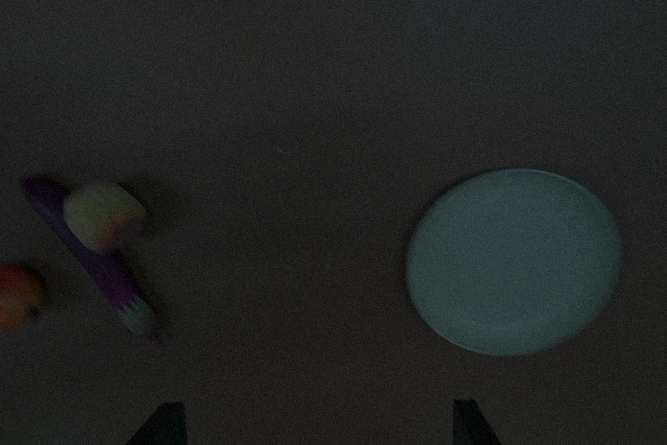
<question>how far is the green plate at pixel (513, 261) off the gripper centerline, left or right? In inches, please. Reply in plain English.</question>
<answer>Compared with the fingertips, the green plate at pixel (513, 261) sits off to the side by 7.9 in to the right.</answer>
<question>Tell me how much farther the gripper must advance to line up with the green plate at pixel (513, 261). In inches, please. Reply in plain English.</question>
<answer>The fingertips would draw even with the green plate at pixel (513, 261) after a forward move of 13.8 in.</answer>
